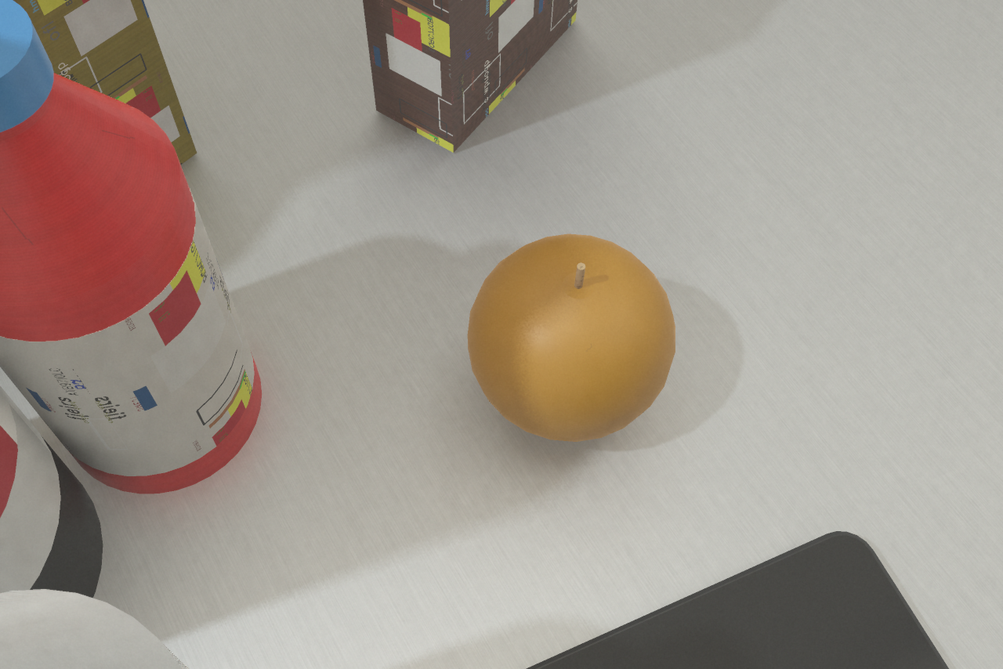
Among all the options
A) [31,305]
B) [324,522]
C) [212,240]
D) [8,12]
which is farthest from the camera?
[212,240]

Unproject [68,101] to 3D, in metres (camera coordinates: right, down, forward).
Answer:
(-0.099, -0.053, 0.243)

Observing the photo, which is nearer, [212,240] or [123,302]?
[123,302]

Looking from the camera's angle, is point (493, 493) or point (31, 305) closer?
point (31, 305)

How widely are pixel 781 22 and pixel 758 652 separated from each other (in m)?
0.278

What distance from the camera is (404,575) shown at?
337 millimetres

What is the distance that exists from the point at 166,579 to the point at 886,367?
0.835 feet

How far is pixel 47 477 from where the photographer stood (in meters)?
0.298

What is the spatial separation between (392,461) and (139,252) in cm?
12.8

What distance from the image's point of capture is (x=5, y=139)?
23.2 centimetres

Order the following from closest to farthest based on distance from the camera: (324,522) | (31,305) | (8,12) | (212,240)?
(8,12) → (31,305) → (324,522) → (212,240)

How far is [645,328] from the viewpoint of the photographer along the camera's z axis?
1.052 ft

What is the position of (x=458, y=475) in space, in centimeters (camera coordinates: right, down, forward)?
(-1.4, 4.7, 35.5)

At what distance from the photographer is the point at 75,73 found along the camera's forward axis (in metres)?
0.351

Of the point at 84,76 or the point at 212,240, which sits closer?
the point at 84,76

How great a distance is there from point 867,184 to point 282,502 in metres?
0.255

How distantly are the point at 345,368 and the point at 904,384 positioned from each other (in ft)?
0.647

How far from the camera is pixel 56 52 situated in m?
0.340

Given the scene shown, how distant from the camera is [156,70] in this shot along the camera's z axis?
14.89 inches

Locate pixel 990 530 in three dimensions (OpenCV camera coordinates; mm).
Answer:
(160, 64, 348)

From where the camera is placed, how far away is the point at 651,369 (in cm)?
32.4

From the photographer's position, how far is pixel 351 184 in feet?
1.365

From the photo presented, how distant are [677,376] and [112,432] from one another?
0.187 metres
